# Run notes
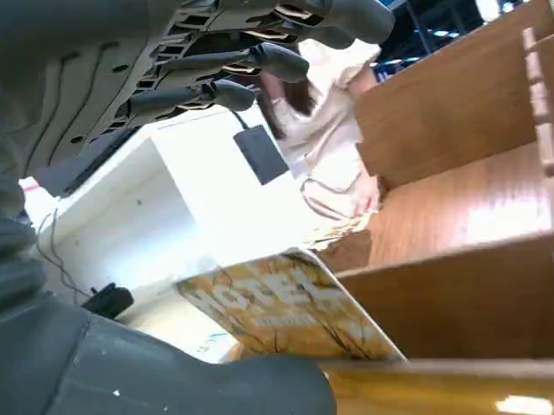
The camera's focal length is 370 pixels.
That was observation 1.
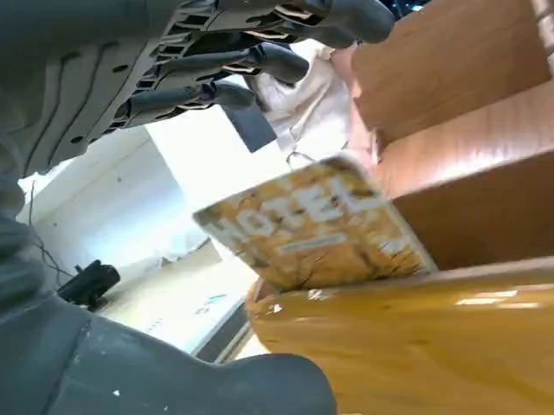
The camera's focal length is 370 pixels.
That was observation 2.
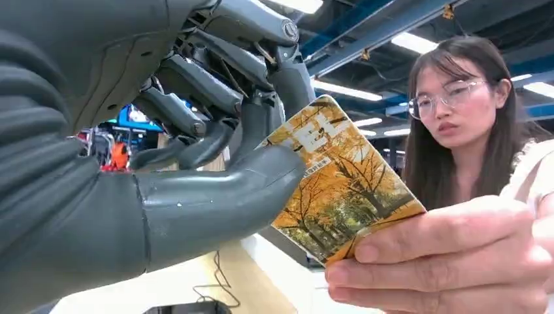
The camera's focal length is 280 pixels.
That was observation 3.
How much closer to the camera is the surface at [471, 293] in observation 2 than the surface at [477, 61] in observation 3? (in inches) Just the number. 16.9
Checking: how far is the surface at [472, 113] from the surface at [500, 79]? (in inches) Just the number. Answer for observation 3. 3.1
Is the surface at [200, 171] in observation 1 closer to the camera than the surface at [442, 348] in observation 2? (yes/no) No.
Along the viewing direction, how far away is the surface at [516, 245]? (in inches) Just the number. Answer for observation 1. 3.3
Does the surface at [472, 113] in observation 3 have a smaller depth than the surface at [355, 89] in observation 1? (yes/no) Yes.
